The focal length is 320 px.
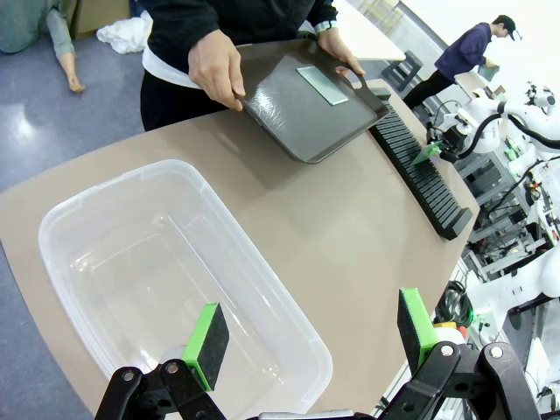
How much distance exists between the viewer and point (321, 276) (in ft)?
2.119

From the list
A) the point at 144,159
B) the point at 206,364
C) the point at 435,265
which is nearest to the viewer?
the point at 206,364

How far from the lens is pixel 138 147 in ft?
1.702

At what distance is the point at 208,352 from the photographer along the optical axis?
10.8cm

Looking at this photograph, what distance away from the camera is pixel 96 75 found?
4.512 feet

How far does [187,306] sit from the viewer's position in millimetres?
435

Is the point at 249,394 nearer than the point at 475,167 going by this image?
Yes

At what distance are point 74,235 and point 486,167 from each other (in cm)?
363.4

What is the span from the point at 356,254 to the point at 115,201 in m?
0.581

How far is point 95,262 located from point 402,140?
1.044 meters

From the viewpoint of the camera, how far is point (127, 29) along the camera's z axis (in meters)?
1.439

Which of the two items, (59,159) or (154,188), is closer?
(154,188)

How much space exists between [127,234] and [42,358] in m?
0.795

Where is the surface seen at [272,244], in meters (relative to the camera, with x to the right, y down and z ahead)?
(-0.001, 0.053, 0.607)

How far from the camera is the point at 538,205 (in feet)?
7.291

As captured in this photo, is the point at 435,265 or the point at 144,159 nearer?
the point at 144,159

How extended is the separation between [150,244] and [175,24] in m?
0.384

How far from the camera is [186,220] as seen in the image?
0.484 metres

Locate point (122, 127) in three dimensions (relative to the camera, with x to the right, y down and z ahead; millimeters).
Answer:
(-710, -423, 1349)

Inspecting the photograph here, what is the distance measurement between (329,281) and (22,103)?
147.0 centimetres

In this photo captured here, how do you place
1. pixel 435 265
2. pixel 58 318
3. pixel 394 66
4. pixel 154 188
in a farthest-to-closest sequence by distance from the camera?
pixel 394 66 > pixel 435 265 > pixel 154 188 > pixel 58 318

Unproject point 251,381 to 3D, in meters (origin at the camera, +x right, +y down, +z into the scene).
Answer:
(-0.032, 0.246, 0.430)

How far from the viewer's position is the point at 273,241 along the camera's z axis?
0.615 meters
